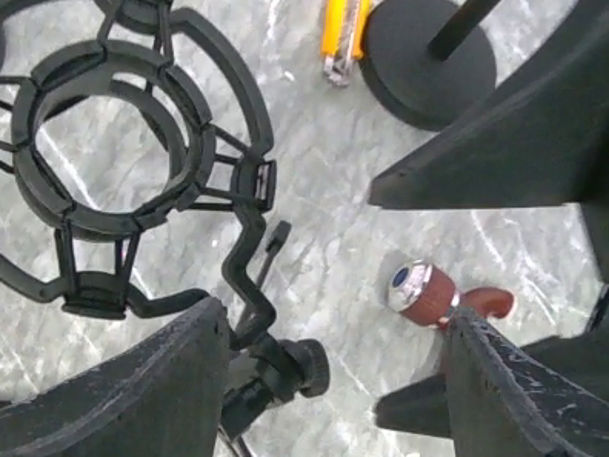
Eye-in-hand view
The nearer to the camera, of pixel [202, 317] and pixel [245, 446], is pixel [202, 317].
The nearer to the camera, of pixel [583, 399] and pixel [488, 262], is pixel [583, 399].
The nearer to the camera, of pixel [600, 153] and pixel [466, 3], is pixel [600, 153].
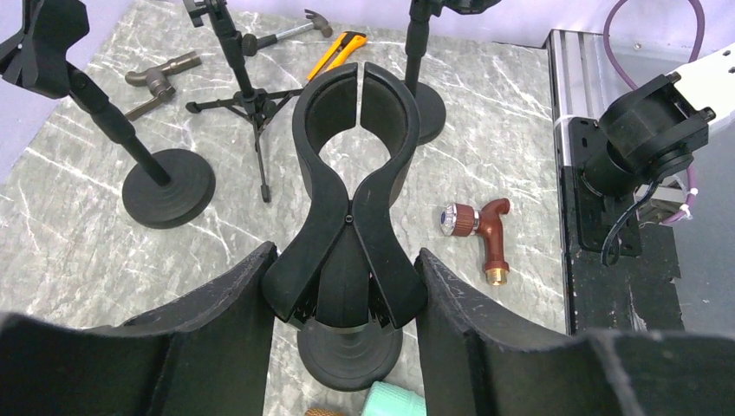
The nearer to the camera, of pixel [673, 230] and pixel [306, 126], is pixel [306, 126].
The nearer to the camera, of pixel [705, 114] and pixel [440, 81], is pixel [705, 114].
The nearer to the camera, of pixel [432, 120] and pixel [491, 55], is pixel [432, 120].
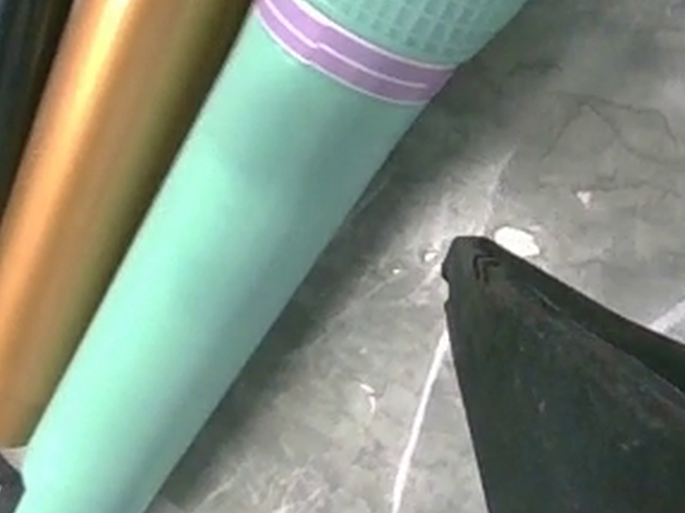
The nearer to the camera, of pixel [397, 437] and pixel [227, 132], is pixel [227, 132].
The nearer to the camera, of pixel [562, 292] and pixel [149, 394], is pixel [562, 292].
